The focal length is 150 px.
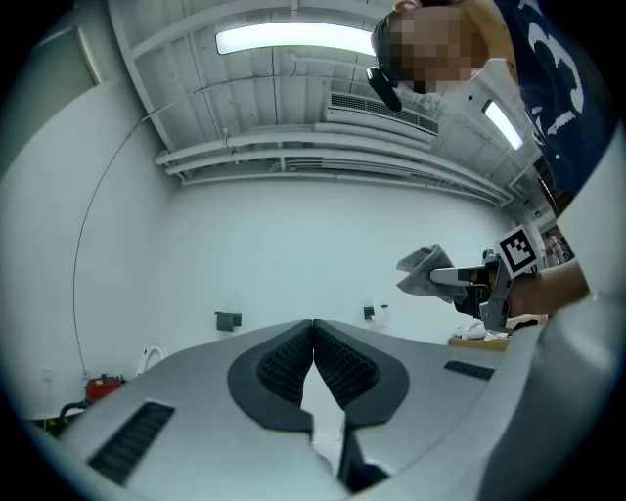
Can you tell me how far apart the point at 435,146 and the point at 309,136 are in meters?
1.801

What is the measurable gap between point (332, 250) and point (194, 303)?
143.3cm

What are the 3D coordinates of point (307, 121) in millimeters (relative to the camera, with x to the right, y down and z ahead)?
(-50, -1517, 1472)

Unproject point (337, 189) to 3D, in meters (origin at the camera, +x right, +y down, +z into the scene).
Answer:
(0.330, -0.730, 1.778)

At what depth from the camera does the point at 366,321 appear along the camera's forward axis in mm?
1178

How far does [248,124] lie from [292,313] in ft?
7.104

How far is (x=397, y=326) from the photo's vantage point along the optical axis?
116.6 centimetres

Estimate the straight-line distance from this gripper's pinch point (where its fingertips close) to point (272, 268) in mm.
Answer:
1275

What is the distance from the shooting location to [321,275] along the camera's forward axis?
4.350 feet

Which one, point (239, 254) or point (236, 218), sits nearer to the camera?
point (239, 254)

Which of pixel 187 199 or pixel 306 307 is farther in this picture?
pixel 187 199

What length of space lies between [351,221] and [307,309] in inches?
40.17

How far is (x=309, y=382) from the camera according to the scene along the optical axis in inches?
27.99

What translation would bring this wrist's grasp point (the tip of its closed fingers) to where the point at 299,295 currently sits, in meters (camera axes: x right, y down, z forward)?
(-0.112, 0.363, 1.133)

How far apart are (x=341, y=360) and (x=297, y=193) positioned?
179.3 cm

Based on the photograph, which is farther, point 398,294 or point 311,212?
point 311,212

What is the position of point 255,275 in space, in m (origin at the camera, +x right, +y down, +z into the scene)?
(-0.510, 0.259, 1.285)

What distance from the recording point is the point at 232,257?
1.336 metres

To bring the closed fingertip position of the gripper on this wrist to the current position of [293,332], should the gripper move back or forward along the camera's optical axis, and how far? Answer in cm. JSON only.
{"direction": "back", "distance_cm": 2.1}

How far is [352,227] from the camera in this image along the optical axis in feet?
5.111

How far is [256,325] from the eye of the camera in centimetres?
111.2

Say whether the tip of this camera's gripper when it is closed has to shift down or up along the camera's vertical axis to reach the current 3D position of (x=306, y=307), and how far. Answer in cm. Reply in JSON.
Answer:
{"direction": "down", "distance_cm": 46.3}

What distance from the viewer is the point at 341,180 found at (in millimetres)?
1851

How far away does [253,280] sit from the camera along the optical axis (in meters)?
1.266

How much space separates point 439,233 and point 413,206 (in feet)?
1.682

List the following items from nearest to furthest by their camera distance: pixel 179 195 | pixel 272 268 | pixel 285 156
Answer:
1. pixel 272 268
2. pixel 285 156
3. pixel 179 195

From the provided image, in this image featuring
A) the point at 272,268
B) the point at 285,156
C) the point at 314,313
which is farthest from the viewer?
the point at 285,156
